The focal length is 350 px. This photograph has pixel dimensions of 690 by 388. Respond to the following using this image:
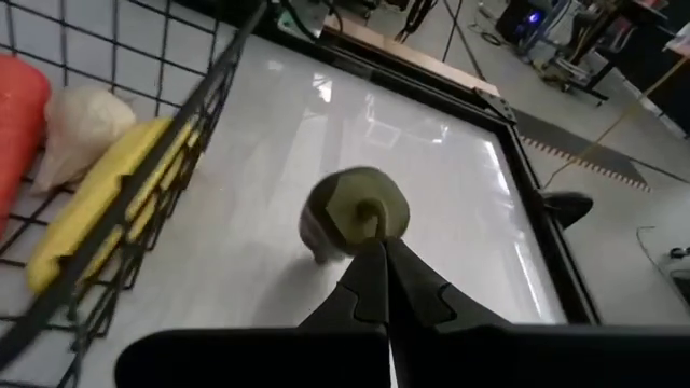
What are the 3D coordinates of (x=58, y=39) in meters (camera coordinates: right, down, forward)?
(-0.250, -0.138, 0.303)

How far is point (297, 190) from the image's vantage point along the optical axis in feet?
0.974

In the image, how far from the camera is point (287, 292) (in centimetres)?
23.2

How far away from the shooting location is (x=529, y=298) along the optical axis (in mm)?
320

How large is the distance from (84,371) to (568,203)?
18.57 inches

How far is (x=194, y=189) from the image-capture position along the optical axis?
257mm

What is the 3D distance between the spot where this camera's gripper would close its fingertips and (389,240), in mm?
9

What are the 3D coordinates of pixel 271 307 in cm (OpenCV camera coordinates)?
(-4.6, 7.1, 22.1)

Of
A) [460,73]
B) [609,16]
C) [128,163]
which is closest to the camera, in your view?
[128,163]

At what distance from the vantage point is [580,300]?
1.067ft

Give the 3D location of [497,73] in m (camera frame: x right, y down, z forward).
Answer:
(1.626, -1.286, 3.639)

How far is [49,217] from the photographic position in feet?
0.661

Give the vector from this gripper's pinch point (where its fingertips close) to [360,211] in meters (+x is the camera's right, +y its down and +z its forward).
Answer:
(-0.004, -0.012, 0.031)

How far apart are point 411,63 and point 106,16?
1.268ft

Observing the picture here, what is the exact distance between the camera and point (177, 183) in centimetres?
22.2

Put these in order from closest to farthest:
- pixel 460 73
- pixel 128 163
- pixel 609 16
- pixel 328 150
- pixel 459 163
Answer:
pixel 128 163 < pixel 328 150 < pixel 459 163 < pixel 460 73 < pixel 609 16

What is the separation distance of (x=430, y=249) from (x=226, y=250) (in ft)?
0.576

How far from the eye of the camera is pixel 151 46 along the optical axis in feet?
1.139

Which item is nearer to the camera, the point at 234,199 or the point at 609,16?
the point at 234,199

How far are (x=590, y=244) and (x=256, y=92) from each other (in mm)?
2539

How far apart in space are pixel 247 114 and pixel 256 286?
0.180 m

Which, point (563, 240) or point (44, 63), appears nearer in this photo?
point (44, 63)

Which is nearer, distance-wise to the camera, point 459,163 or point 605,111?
point 459,163

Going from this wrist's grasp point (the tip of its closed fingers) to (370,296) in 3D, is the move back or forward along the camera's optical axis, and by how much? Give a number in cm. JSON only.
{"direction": "back", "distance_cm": 4.1}

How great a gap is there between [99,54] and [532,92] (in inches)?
162.42

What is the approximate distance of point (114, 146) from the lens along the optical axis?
192mm

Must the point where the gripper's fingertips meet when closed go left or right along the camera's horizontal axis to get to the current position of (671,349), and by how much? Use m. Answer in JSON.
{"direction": "right", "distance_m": 0.022}
